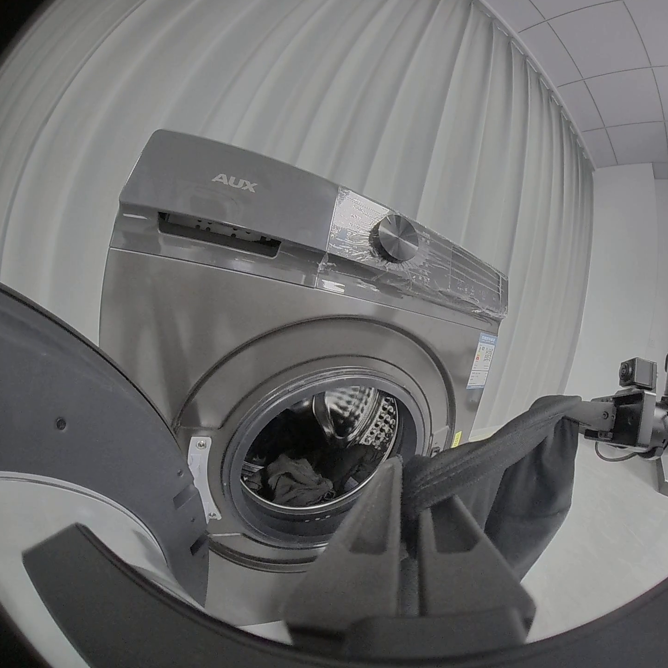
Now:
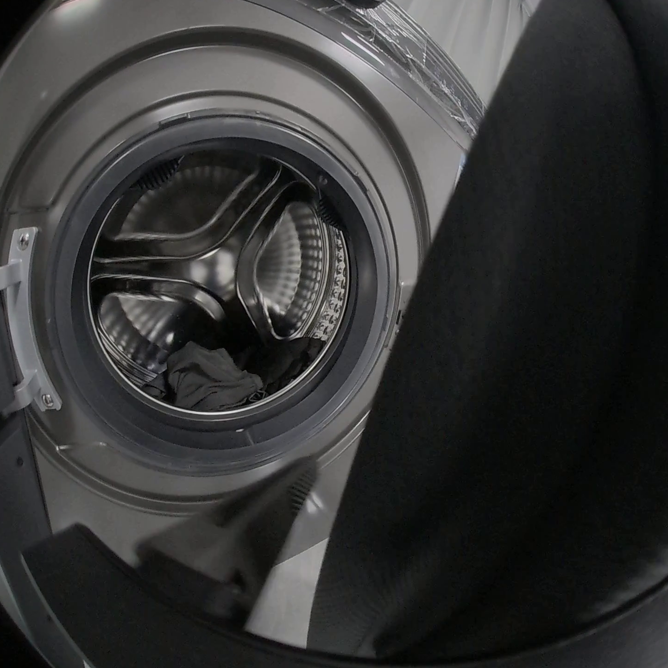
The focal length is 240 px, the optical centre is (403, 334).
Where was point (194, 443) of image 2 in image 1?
[296, 531]
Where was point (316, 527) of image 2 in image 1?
hidden
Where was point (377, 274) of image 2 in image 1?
[416, 433]
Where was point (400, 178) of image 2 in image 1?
[433, 371]
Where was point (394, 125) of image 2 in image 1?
[428, 340]
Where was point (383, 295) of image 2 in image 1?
[421, 443]
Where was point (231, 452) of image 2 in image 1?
[318, 537]
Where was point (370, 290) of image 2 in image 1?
[413, 440]
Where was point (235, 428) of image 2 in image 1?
[318, 519]
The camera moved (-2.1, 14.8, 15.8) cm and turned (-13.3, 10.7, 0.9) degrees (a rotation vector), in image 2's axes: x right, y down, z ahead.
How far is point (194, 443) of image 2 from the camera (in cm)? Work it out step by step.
In image 1: (296, 531)
Lens distortion: too large to triangulate
Depth ≈ 18.8 cm
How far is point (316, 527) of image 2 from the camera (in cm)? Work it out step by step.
In image 1: hidden, so can't triangulate
Depth ≈ 33.8 cm
